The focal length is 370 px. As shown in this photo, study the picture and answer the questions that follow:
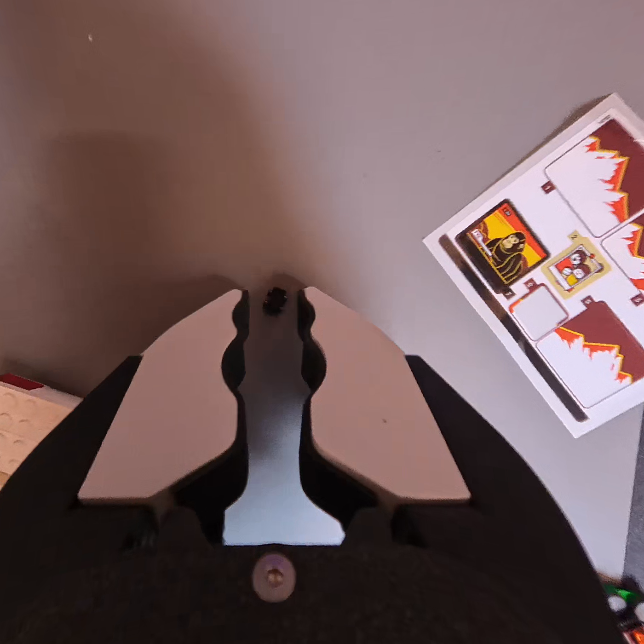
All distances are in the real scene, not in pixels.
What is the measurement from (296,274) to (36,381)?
12.1 centimetres

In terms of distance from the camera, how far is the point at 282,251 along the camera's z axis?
14.6 cm

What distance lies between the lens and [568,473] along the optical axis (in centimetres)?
16.2

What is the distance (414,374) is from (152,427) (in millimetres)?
61

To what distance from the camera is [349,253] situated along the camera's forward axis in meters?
0.148

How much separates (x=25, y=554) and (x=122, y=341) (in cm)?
10.7

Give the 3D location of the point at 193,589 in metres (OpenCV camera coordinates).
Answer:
(-0.017, 0.035, 0.047)

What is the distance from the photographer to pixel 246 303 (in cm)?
11.7

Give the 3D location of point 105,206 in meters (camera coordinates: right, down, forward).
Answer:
(-0.089, -0.047, 0.139)

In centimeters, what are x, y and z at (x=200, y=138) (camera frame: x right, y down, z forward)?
(-4.9, -7.2, 13.9)

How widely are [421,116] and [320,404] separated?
12.0cm

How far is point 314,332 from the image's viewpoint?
10.4 cm

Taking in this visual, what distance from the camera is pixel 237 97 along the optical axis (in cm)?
13.9

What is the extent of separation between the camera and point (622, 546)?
166mm

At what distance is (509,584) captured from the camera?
0.186 feet

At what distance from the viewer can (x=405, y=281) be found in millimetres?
150
